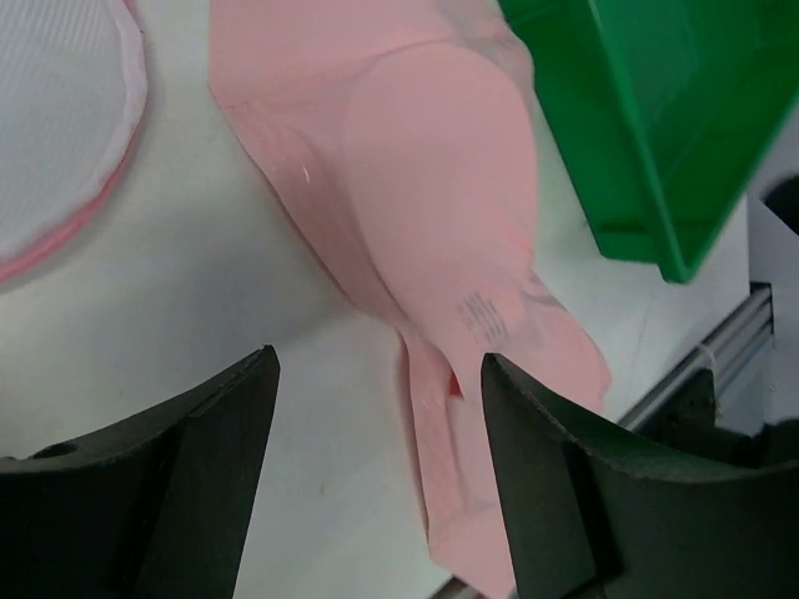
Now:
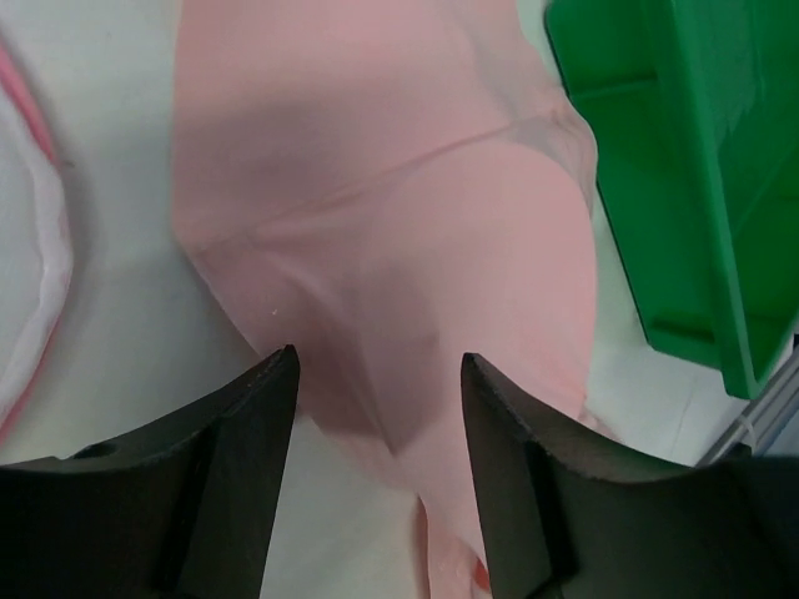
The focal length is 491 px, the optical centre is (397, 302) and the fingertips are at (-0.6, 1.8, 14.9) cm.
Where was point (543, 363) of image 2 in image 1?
[496, 227]
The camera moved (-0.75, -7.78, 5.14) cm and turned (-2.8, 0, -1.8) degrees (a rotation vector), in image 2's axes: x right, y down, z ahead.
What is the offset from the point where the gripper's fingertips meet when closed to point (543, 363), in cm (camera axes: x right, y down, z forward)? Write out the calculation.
Same point in image 1: (496, 227)
Lens distortion: small
Corrected for the turn = (496, 227) rotated by (2.8, 0, 1.8) degrees = (500, 205)
Shift in y = 205 - 363 = -158 px
Pixels from centre = 205 - 302 = -97 px
Depth = (focal length · move down - pixels from centre · move ahead) / shift = (491 · (-7.78) - (-97) · 5.14) / (-158) = (-3819.98 - (-498.58)) / (-158) = -3321.4 / (-158) = 21.0 cm
Right of the camera = (x - centre x) · depth / focal length = (543 - 397) · 21.0 / 491 = 6.2 cm
Down from the camera = (y - centre y) · depth / focal length = (363 - 302) · 21.0 / 491 = 2.6 cm
From the fingertips = (right, down, depth) - fingertips = (6.2, 2.6, 21.0) - (-0.6, 1.8, 14.9) = (6.8, 0.8, 6.1) cm
If I closed now, would that point be between the fingertips? no
